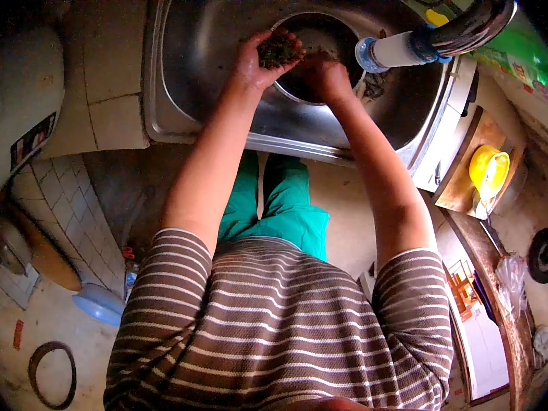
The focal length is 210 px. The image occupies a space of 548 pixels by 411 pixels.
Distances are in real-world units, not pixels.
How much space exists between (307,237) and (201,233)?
38.5cm

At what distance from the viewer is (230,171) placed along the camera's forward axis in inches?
11.65

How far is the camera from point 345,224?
1670mm

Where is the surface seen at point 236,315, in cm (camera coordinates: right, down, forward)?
(-3.7, 10.7, 18.5)

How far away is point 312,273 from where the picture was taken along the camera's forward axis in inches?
10.59

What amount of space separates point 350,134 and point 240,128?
0.177 m

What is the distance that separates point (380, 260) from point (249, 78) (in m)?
0.324

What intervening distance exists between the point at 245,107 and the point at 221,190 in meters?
0.129

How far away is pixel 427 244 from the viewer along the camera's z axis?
0.708 ft

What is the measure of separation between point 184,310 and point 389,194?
0.951 feet

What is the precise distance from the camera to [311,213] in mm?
658

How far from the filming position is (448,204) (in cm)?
56.3

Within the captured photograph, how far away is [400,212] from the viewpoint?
245mm

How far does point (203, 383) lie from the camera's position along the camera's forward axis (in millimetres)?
121

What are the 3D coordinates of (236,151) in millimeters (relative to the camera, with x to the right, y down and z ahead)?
(-54, -78, 297)

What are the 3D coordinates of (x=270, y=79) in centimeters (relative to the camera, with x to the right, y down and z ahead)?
(-0.5, -20.6, 30.1)

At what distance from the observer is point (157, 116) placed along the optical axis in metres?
0.289

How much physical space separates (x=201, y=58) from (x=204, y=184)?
26.9 centimetres
